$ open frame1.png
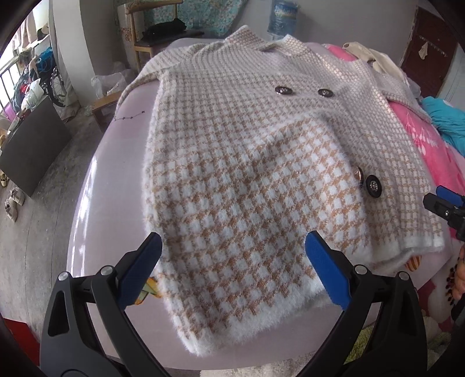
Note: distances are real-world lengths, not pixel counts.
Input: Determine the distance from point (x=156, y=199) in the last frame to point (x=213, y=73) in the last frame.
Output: around 22.5 centimetres
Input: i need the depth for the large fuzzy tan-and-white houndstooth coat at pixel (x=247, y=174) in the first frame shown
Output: around 15.6 centimetres
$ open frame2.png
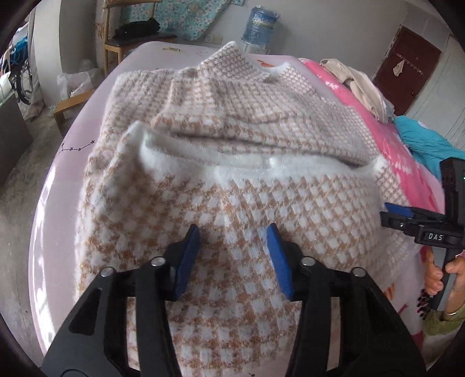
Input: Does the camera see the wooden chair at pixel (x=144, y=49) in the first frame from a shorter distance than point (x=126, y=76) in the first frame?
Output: yes
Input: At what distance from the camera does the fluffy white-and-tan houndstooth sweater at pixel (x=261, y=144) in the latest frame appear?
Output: around 17.9 centimetres
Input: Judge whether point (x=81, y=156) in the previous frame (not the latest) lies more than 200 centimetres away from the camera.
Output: no
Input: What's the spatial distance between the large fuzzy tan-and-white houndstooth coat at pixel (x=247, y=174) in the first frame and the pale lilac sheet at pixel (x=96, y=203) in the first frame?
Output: around 16.5 centimetres
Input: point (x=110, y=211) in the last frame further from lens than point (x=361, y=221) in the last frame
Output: no
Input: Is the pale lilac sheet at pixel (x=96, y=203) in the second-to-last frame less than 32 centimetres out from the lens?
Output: yes
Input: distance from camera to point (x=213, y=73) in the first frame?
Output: around 24.8 centimetres
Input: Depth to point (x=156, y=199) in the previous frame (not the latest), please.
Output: around 13.7 centimetres
